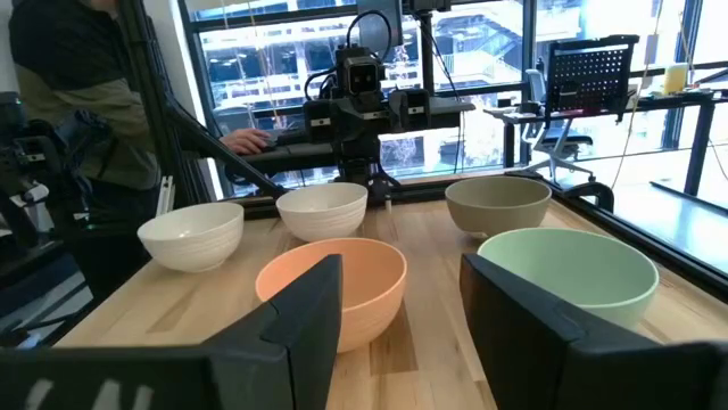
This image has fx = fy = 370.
Sideways direction to move the gripper toward the pale mint green bowl located at (575,262)? Right.
Toward which side of the frame must the pale mint green bowl located at (575,262) be moved to get to the peach bowl located at (375,263)? Say left or right. Left.
